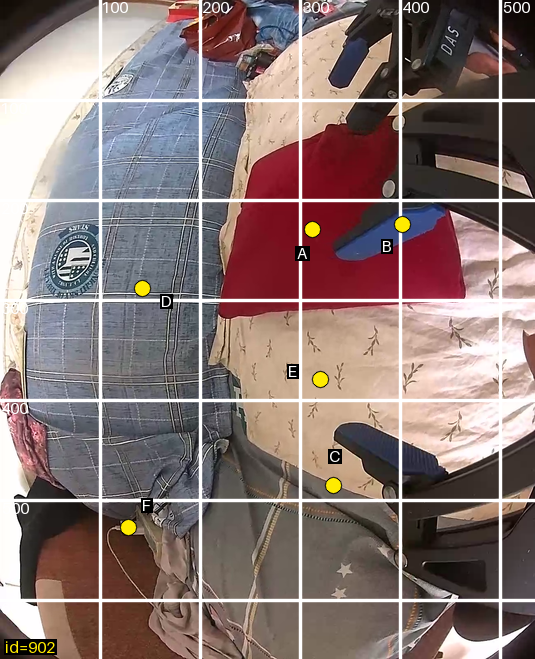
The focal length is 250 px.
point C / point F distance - 49 cm
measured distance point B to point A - 13 cm
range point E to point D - 35 cm
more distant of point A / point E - Point E
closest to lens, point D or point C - Point C
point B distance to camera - 7 cm
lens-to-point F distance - 39 cm
